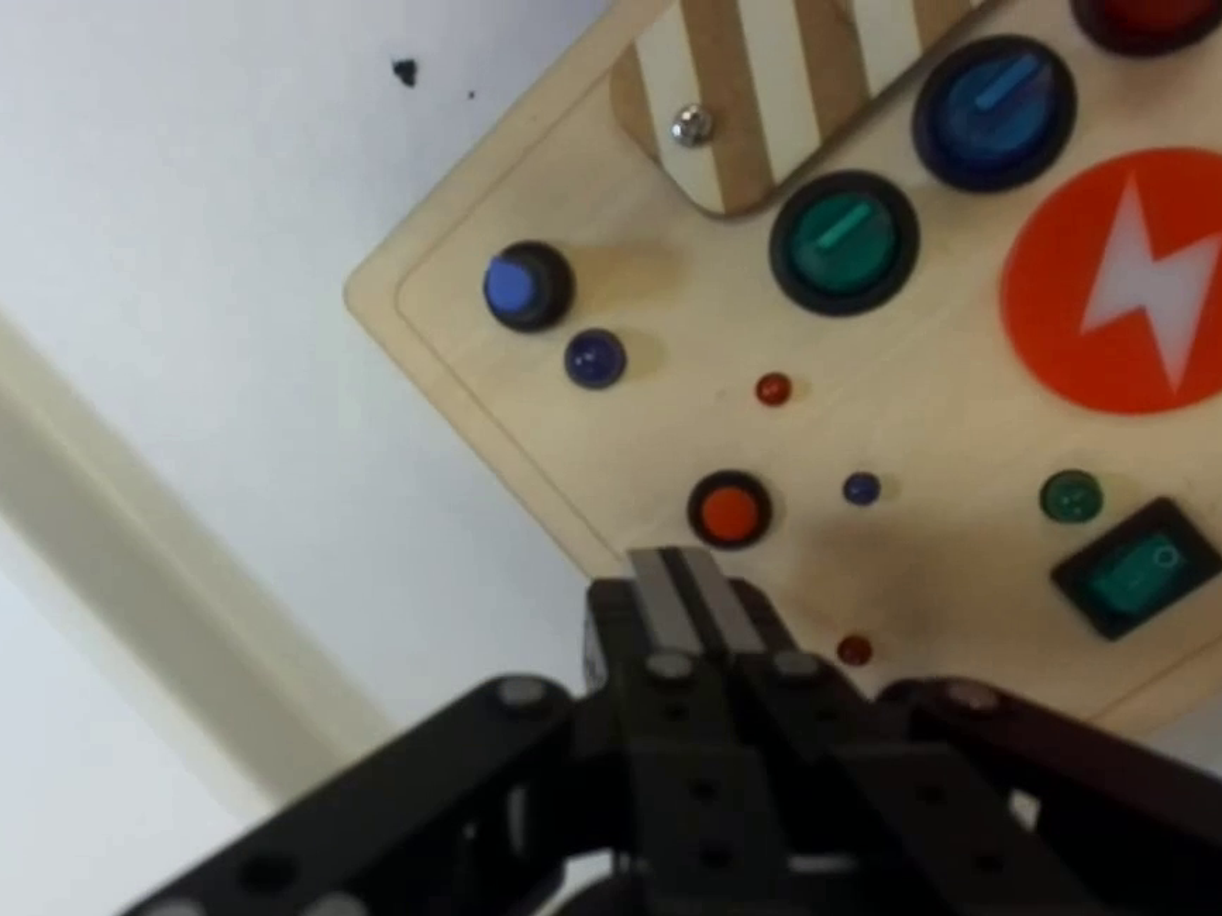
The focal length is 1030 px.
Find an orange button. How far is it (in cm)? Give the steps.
Position in the image: (729, 510)
Edge pixels: (688, 510), (771, 510)
Apparent size = 771 - 688 = 83 px
Actual size ≈ 1.4 cm
Distance from the camera = focal length * actual size / apparent size = 1030 * 1.4 / 83 = 17.4 cm
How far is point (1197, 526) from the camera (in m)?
0.165
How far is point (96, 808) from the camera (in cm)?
27.4
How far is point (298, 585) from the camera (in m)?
0.246
